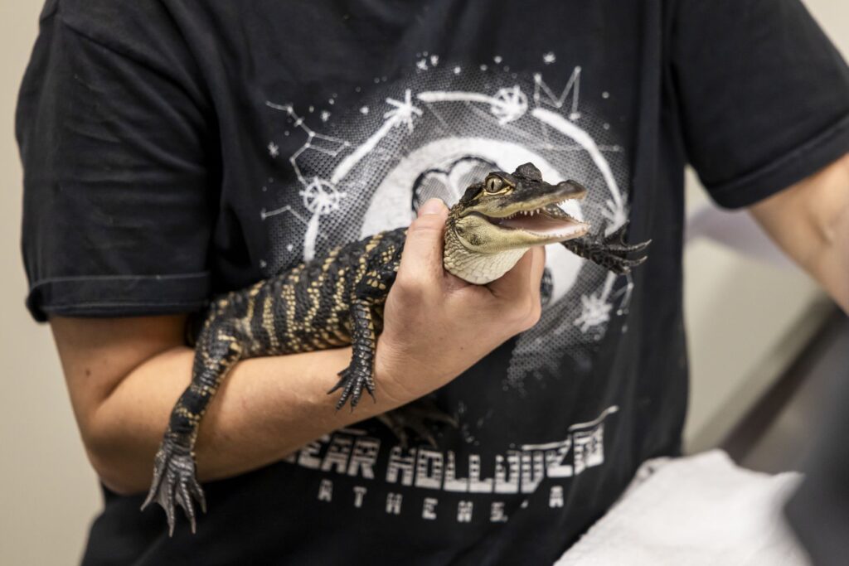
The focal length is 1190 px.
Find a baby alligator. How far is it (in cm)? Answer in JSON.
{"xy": [359, 302], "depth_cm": 75.4}
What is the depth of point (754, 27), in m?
0.833
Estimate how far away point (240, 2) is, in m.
0.749
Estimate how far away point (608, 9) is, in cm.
80.5
